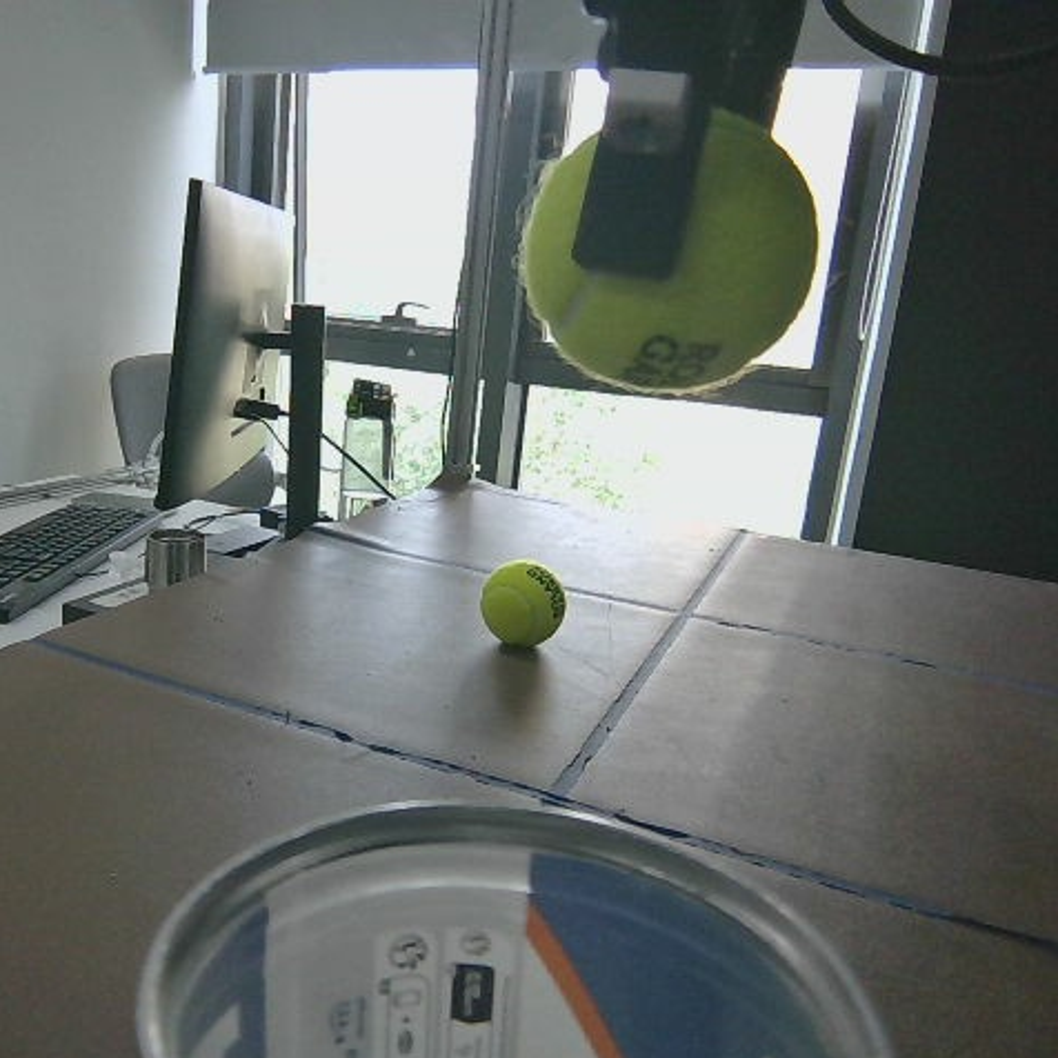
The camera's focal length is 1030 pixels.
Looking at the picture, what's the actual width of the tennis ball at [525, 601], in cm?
7cm
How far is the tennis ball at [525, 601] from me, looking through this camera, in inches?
31in
